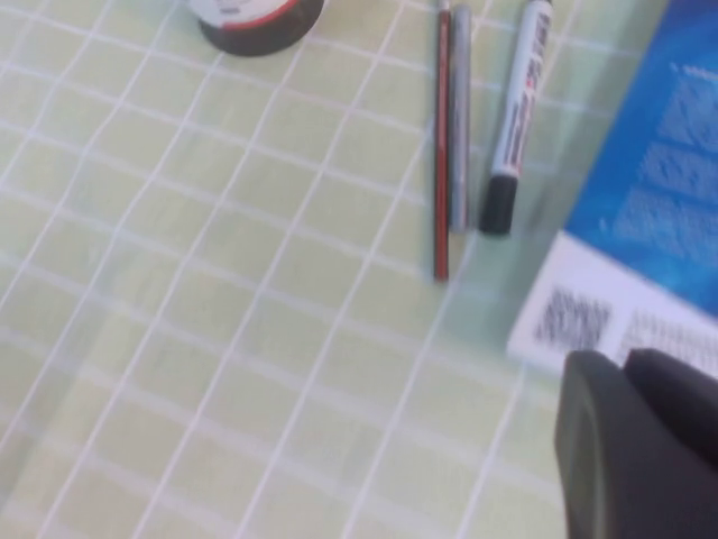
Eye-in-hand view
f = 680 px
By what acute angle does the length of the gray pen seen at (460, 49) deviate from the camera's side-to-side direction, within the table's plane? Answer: About 86 degrees.
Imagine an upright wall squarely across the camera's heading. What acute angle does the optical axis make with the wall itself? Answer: About 23 degrees.
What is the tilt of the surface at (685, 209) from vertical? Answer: About 90 degrees.
